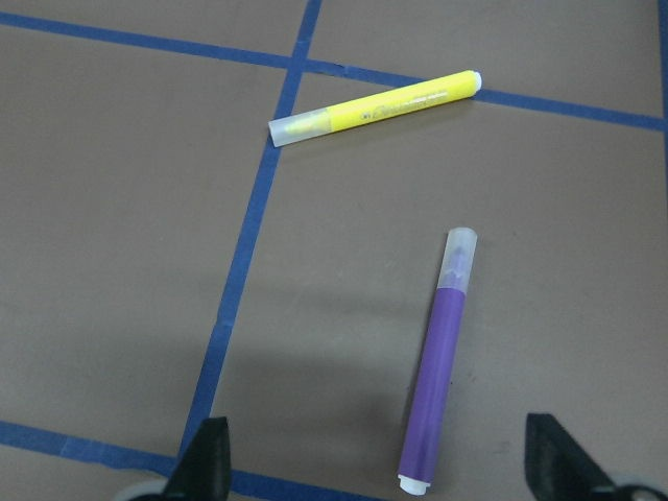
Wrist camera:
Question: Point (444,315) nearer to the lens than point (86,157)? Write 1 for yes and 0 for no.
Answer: 1

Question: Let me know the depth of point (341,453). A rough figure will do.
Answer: Its depth is about 0.23 m.

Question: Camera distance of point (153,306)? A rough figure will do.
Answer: Roughly 0.26 m from the viewpoint.

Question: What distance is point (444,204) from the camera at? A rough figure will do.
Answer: I'd say 0.28 m.

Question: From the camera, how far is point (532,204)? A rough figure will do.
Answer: 0.28 m or so.

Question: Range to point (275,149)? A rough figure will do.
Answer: 0.29 m, roughly.

